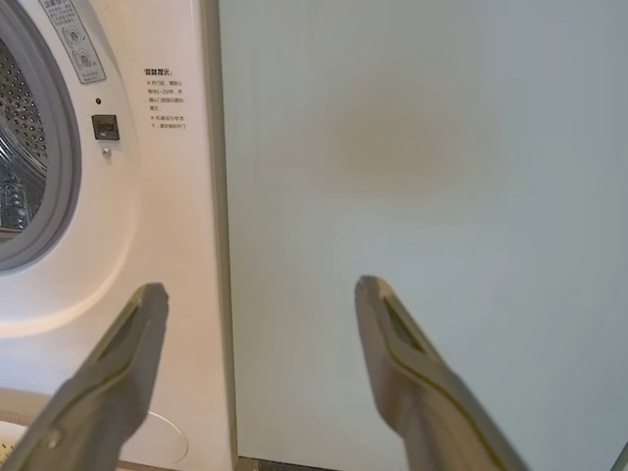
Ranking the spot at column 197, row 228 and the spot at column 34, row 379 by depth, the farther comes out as the spot at column 34, row 379.
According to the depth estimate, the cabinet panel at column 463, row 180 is 369mm from the camera.
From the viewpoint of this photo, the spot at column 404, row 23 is 317mm away.
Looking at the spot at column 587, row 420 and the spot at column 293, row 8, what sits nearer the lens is the spot at column 293, row 8.
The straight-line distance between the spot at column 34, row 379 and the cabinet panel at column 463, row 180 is 529mm.
